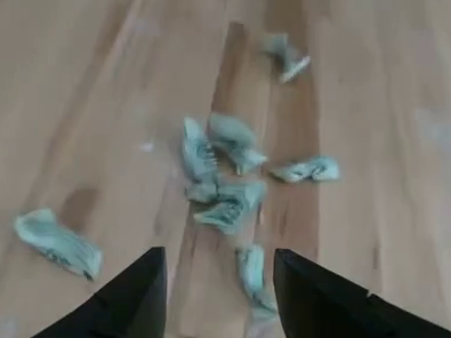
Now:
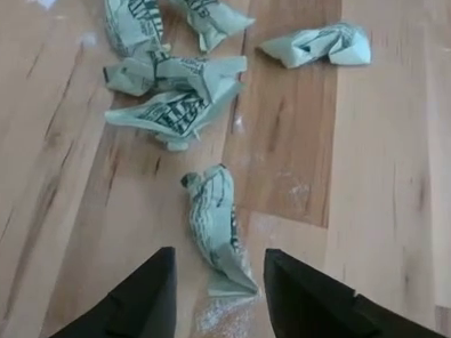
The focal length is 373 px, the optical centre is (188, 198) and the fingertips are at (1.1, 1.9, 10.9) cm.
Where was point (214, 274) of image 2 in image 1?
[255, 304]
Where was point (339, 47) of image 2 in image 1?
[319, 171]
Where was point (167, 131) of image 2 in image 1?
[223, 224]
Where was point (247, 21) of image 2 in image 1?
[264, 158]
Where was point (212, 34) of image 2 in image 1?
[244, 165]
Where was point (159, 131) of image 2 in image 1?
[219, 224]
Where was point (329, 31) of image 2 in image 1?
[312, 163]
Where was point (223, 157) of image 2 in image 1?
[254, 238]
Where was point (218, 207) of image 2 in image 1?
[256, 266]
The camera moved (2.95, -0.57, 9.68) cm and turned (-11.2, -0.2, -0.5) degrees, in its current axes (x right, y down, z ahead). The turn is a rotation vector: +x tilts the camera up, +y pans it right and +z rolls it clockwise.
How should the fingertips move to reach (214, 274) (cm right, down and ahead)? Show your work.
Same point in image 1: (255, 304)
Lens distortion: small
With the camera's turn undone = (255, 304) rotated by (11.2, 0.2, 0.5) degrees = (253, 229)
Parallax in y = 229 - 274 = -45 px
Pixels from centre = 229 - 198 = 31 px
Depth = (focal length * move down - pixels from centre * move ahead) / parallax = (373 * (-0.57) - 31 * 9.68) / (-45) = (-212.61 - 300.08) / (-45) = -512.69 / (-45) = 11.4 cm
Right of the camera = (x - centre x) * depth / focal length = (214 - 188) * 11.4 / 373 = 0.8 cm
Down from the camera = (y - centre y) * depth / focal length = (274 - 198) * 11.4 / 373 = 2.3 cm
Offset = (right, down, depth) - fingertips = (0.8, 2.3, 11.4) - (1.1, 1.9, 10.9) = (-0.3, 0.4, 0.5) cm
Would closing now pinch that exact spot? yes
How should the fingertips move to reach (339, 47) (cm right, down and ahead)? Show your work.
Same point in image 1: (319, 171)
Lens distortion: small
With the camera's turn undone = (319, 171) rotated by (11.2, 0.2, 0.5) degrees = (326, 97)
Parallax in y = 97 - 47 = 50 px
Pixels from centre = 97 - 198 = -101 px
Depth = (focal length * move down - pixels from centre * move ahead) / parallax = (373 * (-0.57) - (-101) * 9.68) / 50 = (-212.61 - (-977.68)) / 50 = 765.07 / 50 = 15.3 cm
Right of the camera = (x - centre x) * depth / focal length = (339 - 188) * 15.3 / 373 = 6.2 cm
Down from the camera = (y - centre y) * depth / focal length = (47 - 198) * 15.3 / 373 = -6.2 cm
Offset = (right, down, depth) - fingertips = (6.2, -6.2, 15.3) - (1.1, 1.9, 10.9) = (5.1, -8.1, 4.4) cm
Would closing now pinch that exact spot? no
